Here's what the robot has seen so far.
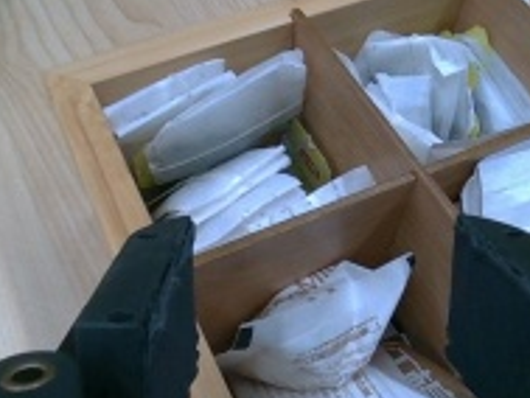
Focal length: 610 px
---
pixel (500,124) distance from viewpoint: 20 cm
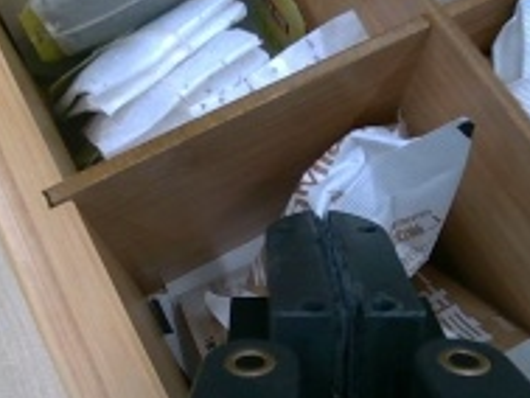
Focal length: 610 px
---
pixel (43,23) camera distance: 13 cm
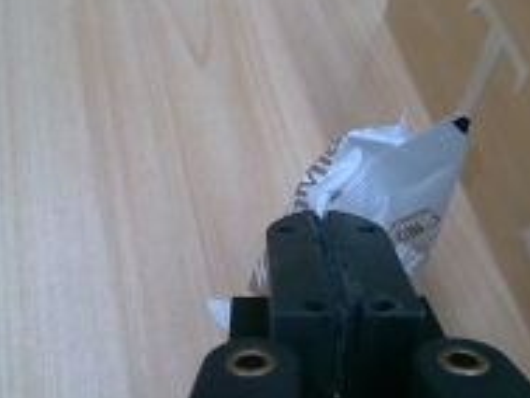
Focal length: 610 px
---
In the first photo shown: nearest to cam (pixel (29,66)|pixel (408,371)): pixel (408,371)
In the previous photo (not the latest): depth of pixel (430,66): 11 cm
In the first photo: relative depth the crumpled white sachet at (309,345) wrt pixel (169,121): -2 cm
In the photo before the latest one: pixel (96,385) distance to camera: 8 cm
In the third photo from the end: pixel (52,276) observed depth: 23 cm
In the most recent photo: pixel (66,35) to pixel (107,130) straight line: 5 cm
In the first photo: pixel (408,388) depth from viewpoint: 16 cm
